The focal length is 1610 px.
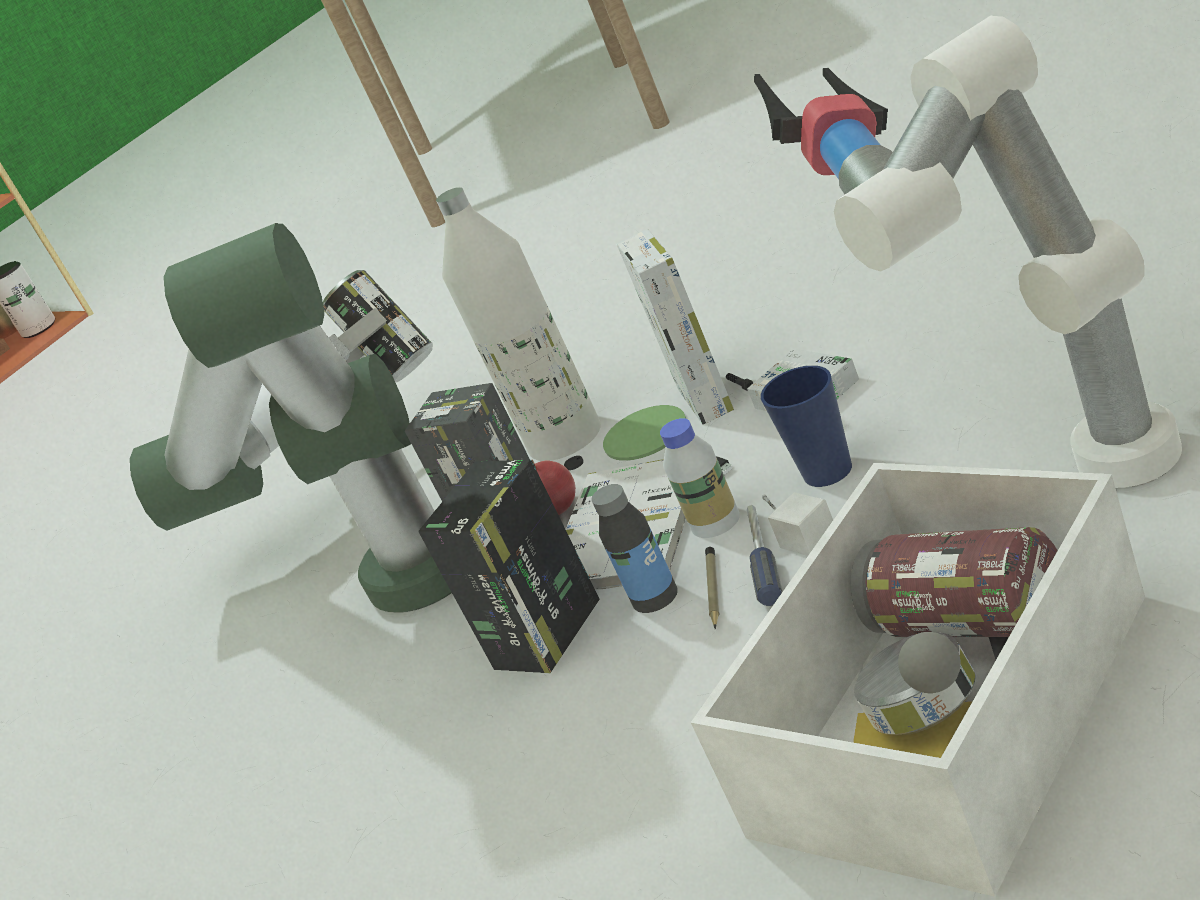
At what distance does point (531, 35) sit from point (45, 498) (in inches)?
58.39

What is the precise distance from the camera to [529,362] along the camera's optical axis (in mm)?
1707

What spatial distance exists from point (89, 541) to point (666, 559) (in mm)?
895

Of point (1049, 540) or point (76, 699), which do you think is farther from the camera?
point (76, 699)

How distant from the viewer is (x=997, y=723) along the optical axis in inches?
41.61

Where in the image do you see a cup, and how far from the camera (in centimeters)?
(809,423), 148.4 centimeters

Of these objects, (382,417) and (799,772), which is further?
(382,417)

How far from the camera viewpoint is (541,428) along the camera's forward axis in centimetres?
174.9

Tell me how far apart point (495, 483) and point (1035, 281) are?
0.489m

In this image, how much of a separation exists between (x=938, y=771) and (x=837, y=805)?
108 millimetres

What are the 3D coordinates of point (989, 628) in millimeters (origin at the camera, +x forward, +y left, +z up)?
(1181, -285, -131)

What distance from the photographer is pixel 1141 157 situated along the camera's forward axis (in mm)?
1829

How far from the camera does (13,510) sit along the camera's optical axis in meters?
2.233

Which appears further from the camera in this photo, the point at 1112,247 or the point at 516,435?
the point at 516,435

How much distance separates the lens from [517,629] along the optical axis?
1.432 meters

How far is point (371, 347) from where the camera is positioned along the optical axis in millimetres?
1815

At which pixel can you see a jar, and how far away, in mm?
(949,581), 1188 mm

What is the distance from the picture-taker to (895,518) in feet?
4.355

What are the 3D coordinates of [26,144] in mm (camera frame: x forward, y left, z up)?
(3595, 1278, 681)
